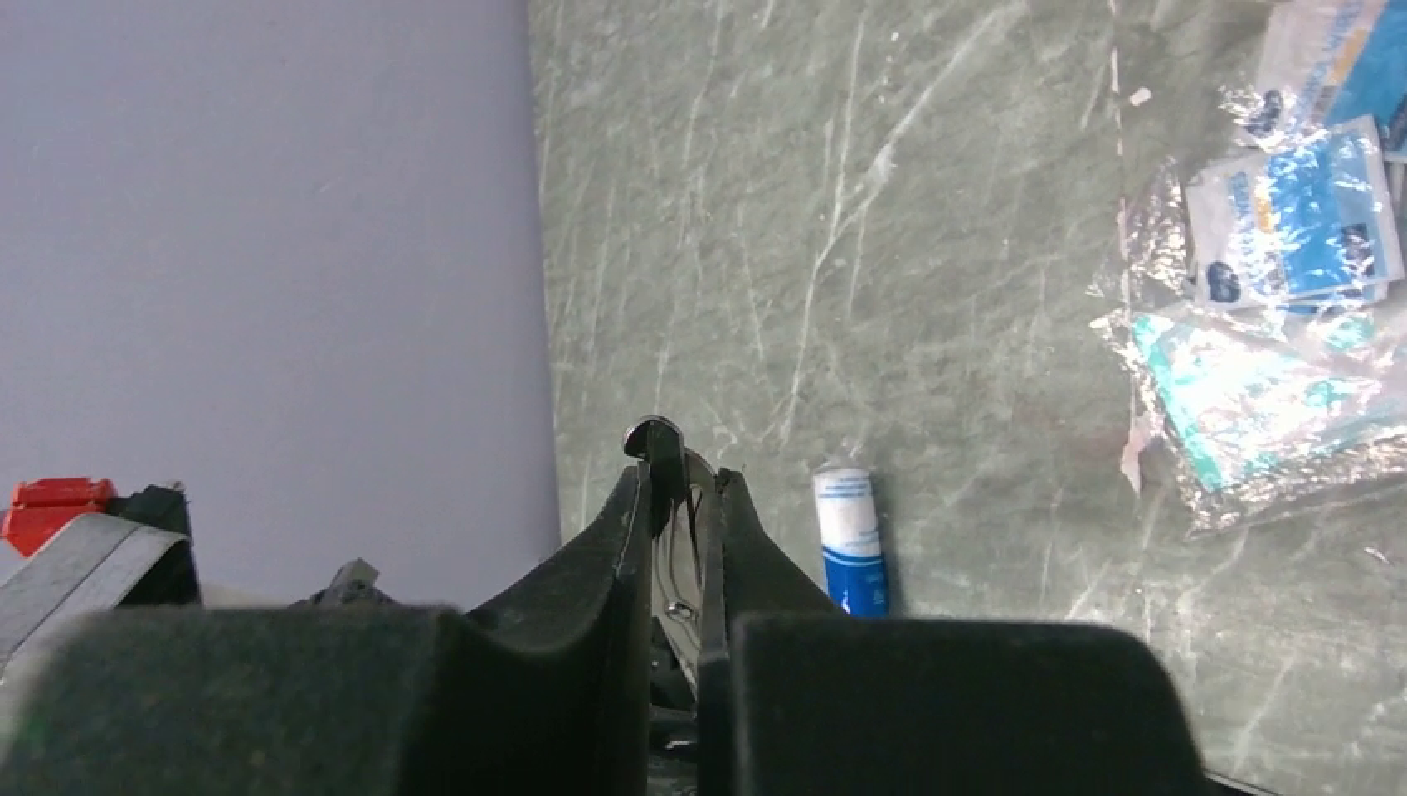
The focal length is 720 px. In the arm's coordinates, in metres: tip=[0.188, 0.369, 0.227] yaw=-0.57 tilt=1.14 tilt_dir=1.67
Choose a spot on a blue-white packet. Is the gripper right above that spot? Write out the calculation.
Blue-white packet: pixel (1291, 219)
Going straight down, the gripper lands at: (1149, 417)
Offset right in the picture ≈ 0.045 m
Offset up in the picture ≈ 0.068 m
Picture right, in the arm's axes = (cos(yaw), sin(yaw)) = (cos(-0.57), sin(-0.57)) = (0.842, -0.540)
Picture up, in the arm's axes = (-sin(yaw), cos(yaw)) = (0.540, 0.842)
Move = offset right × picture right + offset up × picture up = 0.045 × (0.842, -0.540) + 0.068 × (0.540, 0.842) = (0.075, 0.033) m
New position = tip + move = (0.188, 0.369) + (0.075, 0.033) = (0.263, 0.402) m
Length of the move = √(0.075² + 0.033²) = 0.082 m
Lined up (within 0.02 m)? 0.082 ≥ 0.02, so no
